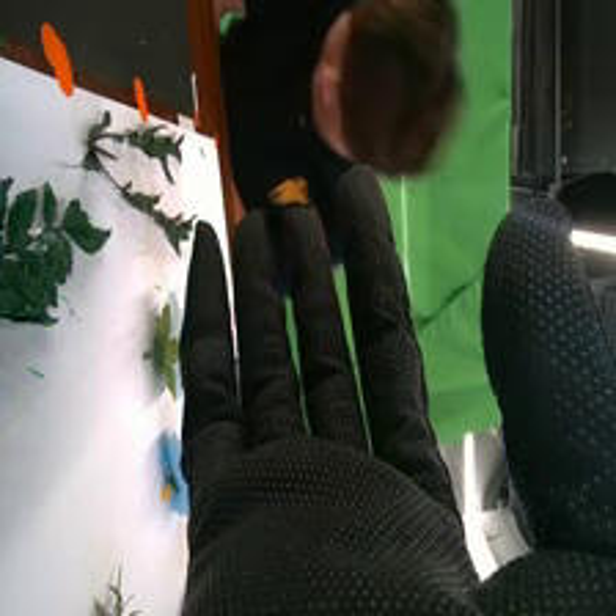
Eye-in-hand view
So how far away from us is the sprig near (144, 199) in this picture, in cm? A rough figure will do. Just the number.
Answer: 25
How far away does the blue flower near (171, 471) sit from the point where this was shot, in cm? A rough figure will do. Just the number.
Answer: 26
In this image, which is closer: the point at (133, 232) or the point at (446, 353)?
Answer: point at (133, 232)
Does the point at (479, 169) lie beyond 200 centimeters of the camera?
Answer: No
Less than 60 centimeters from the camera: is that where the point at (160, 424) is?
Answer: Yes
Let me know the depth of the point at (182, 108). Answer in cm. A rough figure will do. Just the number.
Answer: 33
